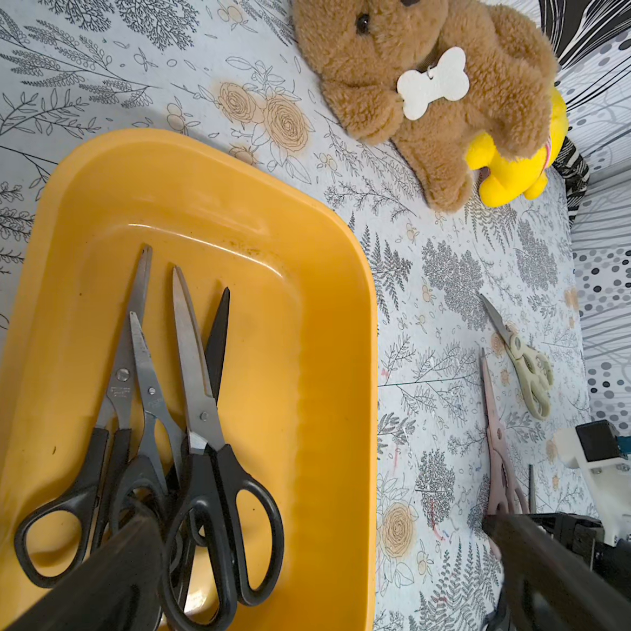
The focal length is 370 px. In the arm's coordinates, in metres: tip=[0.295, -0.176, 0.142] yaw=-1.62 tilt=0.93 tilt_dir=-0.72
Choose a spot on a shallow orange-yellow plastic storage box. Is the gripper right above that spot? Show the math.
Shallow orange-yellow plastic storage box: at (144, 187)
Going straight down, the gripper lands at: (177, 477)
Gap right in the picture ≈ -0.029 m
Gap up in the picture ≈ 0.130 m
Picture right, in the arm's axes = (cos(yaw), sin(yaw)) = (cos(-1.62), sin(-1.62)) = (-0.049, -0.999)
Picture up, in the arm's axes = (-sin(yaw), cos(yaw)) = (0.999, -0.049)
Move = gap right × picture right + gap up × picture up = -0.029 × (-0.049, -0.999) + 0.130 × (0.999, -0.049) = (0.131, 0.023) m
Target = tip + move = (0.295, -0.176) + (0.131, 0.023) = (0.426, -0.153) m
Distance to move = √(0.131² + 0.023²) = 0.133 m
Lined up (within 0.02 m)? 0.133 ≥ 0.02, so no
